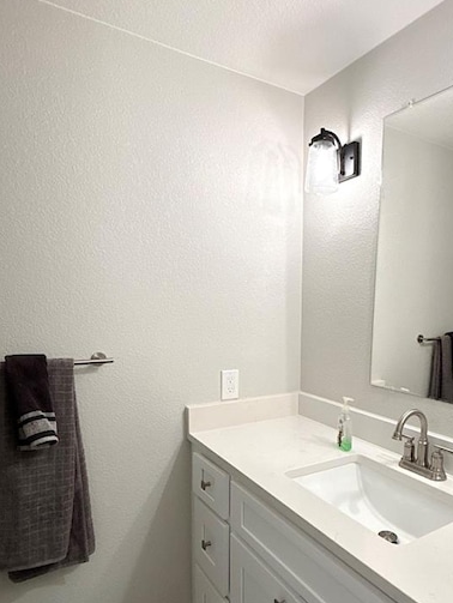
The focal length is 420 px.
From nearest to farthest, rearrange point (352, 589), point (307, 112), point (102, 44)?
point (352, 589) → point (102, 44) → point (307, 112)

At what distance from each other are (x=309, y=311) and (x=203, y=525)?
0.95 meters

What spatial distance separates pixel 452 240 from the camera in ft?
3.98

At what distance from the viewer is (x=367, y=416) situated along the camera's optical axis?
4.62ft

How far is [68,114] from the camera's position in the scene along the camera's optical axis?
58.1 inches

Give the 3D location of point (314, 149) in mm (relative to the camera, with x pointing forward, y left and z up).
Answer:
(1586, -328, 530)

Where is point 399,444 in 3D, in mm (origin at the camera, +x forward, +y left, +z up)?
(1284, -579, -477)

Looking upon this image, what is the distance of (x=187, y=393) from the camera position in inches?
63.3

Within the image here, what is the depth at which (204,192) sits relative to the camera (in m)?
1.65

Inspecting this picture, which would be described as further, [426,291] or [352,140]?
[352,140]

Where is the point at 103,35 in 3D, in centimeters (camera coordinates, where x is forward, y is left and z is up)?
(154, 36, 81)

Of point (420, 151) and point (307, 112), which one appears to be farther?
point (307, 112)

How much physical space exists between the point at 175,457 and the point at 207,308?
0.58 metres

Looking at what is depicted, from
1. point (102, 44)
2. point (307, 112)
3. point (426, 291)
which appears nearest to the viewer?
point (426, 291)

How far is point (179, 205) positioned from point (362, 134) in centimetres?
70

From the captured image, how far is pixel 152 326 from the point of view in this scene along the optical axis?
156 cm

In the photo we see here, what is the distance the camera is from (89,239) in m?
1.49

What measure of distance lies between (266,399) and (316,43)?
128 centimetres

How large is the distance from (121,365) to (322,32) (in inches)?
50.1

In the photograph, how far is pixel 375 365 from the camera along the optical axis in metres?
1.42

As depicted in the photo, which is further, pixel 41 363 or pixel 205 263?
pixel 205 263

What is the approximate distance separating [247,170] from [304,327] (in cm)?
66

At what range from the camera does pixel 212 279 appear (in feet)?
5.44
